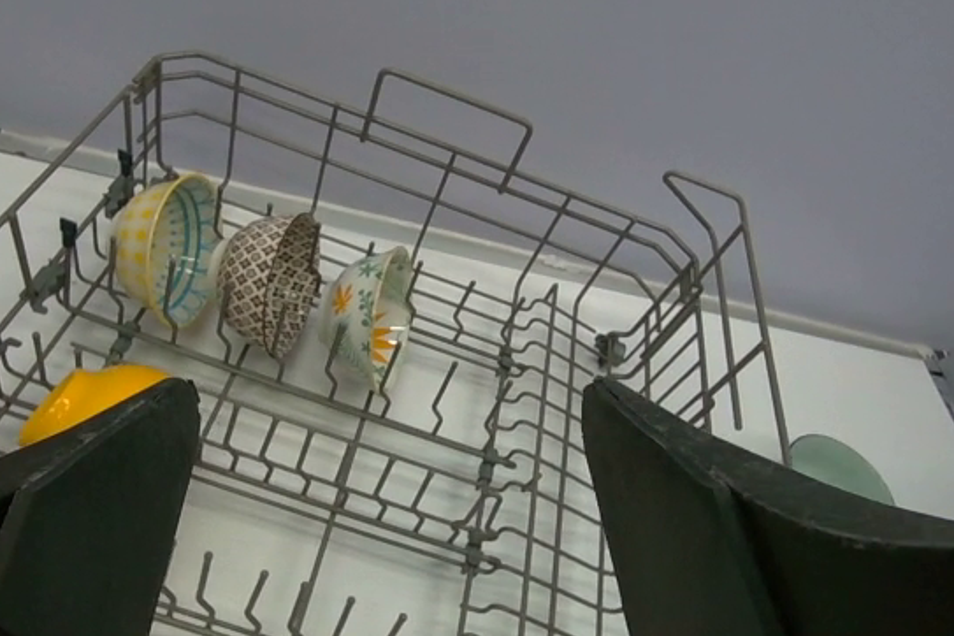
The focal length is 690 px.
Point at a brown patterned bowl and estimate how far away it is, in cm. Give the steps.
Location: (266, 266)
Opposite edges: (267, 218), (267, 350)
Size in pixels = 350 - 218 = 132 px
True size ≈ 9.6 cm
Distance = focal length * true size / size in pixels = 690 * 9.6 / 132 = 50.2 cm
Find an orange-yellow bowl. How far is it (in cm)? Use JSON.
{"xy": [83, 396], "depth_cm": 37.1}
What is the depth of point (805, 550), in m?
0.066
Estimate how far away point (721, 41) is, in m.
0.558
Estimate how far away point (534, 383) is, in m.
0.635
